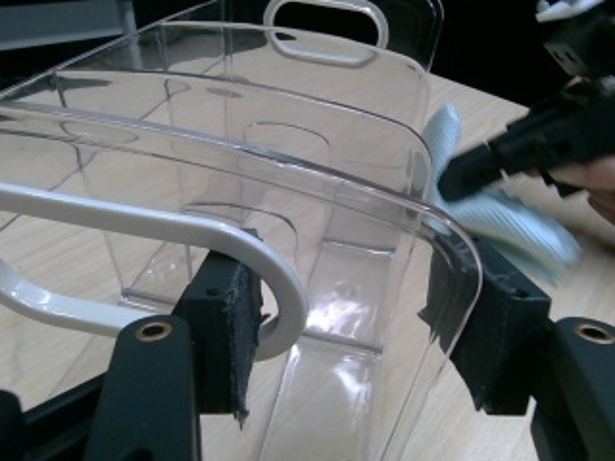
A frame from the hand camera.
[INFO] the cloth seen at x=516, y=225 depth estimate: 26.5 centimeters
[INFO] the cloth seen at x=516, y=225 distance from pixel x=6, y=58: 226.9 centimeters
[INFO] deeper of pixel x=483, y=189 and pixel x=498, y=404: pixel x=483, y=189
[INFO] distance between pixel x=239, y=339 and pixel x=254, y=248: 1.8 centimeters
